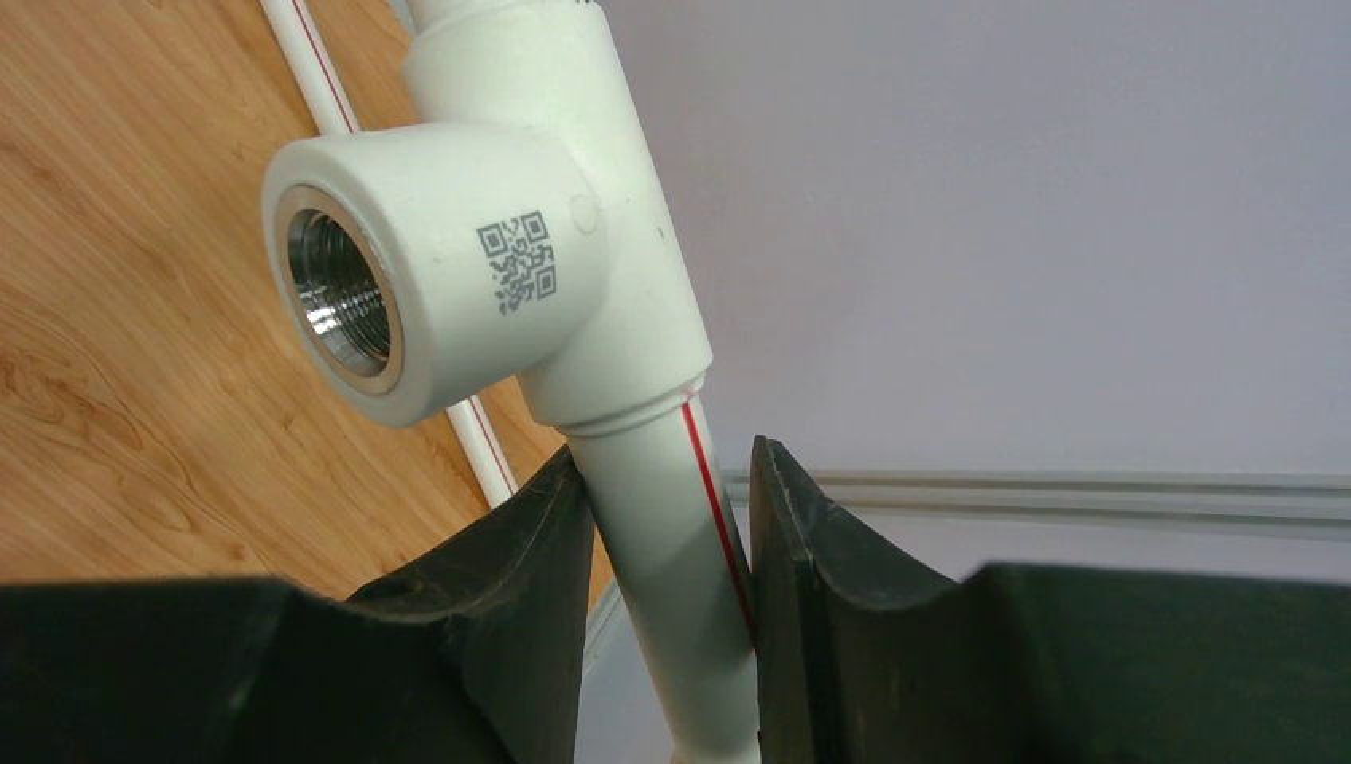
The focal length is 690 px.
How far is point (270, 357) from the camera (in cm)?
42.7
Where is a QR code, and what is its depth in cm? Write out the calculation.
Position in the image: (513, 239)
Edges: (509, 218), (532, 299)
Size in the image = √((532 − 509)² + (299 − 218)²) = 84 px
Physical size ≈ 1.1 cm
Depth = focal length × physical size ÷ size in the image = 690 × 1.1 ÷ 84 = 9.0 cm
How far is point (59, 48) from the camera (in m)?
0.36
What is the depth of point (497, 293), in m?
0.09
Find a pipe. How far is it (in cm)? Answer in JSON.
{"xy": [489, 470], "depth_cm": 52.2}
